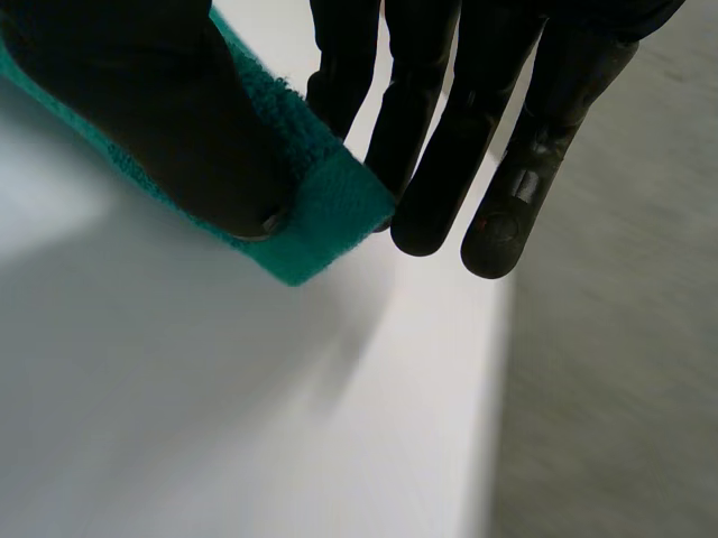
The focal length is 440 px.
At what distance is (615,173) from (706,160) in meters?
0.09

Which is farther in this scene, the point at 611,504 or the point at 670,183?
the point at 611,504

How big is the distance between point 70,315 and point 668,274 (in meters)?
0.69

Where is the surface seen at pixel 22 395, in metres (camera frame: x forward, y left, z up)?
(0.115, 0.087, -0.034)

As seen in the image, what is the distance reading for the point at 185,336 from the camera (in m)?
0.15

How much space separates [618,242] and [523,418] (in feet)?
1.22

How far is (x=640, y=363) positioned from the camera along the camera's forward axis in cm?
67.3

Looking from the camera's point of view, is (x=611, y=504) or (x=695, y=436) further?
(x=611, y=504)

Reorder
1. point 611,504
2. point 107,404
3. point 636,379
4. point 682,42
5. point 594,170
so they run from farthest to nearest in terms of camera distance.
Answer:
point 611,504 > point 636,379 > point 594,170 > point 682,42 > point 107,404

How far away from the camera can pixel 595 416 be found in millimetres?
745

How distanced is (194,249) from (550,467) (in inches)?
34.80

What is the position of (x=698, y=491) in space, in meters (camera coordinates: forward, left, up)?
(0.744, -0.582, -0.384)

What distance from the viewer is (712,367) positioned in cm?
63.6

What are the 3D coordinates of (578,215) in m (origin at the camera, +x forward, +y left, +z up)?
(0.602, -0.305, 0.068)

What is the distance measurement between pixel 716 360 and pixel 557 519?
47.4 centimetres

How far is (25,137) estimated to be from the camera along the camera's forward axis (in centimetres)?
13.7

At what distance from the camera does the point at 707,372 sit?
2.112 feet

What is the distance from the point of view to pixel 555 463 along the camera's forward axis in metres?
0.82

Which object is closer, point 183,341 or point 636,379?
point 183,341

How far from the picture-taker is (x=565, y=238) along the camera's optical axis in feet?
2.04

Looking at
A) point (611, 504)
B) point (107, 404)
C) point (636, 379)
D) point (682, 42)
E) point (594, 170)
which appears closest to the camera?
point (107, 404)

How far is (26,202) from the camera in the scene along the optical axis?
133mm

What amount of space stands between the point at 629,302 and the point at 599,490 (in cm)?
41.5
